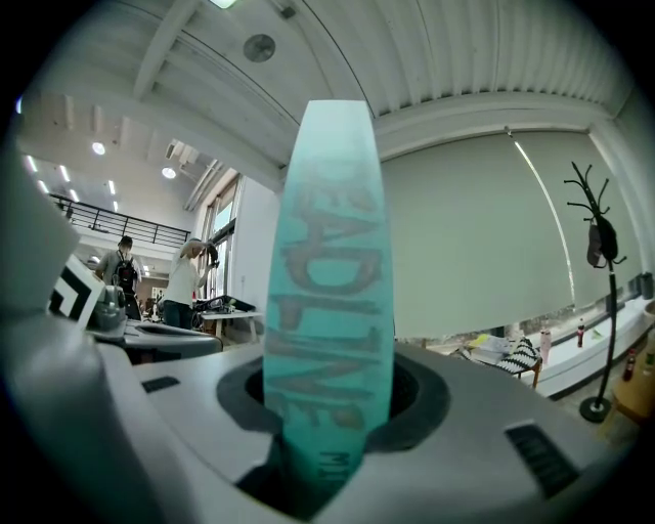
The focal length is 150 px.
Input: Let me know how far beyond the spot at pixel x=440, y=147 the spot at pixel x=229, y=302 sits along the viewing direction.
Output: about 47.0 cm
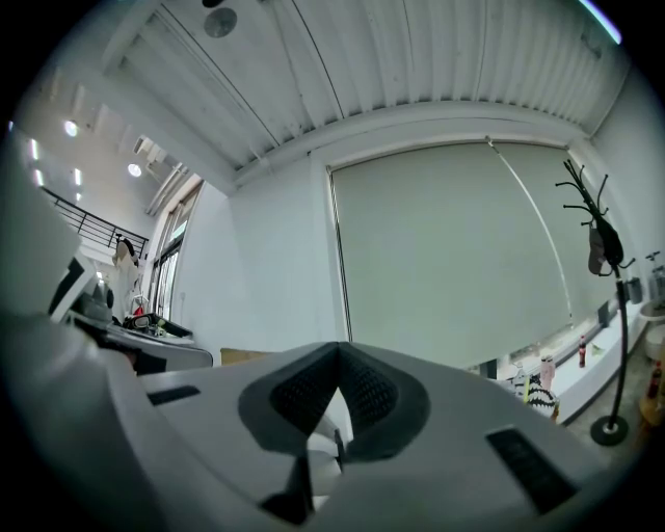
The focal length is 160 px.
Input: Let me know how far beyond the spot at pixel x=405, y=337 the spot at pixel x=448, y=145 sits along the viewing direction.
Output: about 23.1 cm
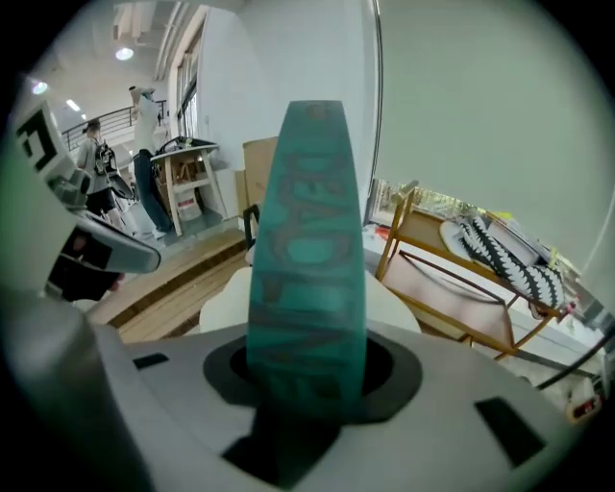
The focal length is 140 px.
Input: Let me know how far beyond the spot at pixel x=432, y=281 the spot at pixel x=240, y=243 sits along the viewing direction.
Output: about 82.2 cm
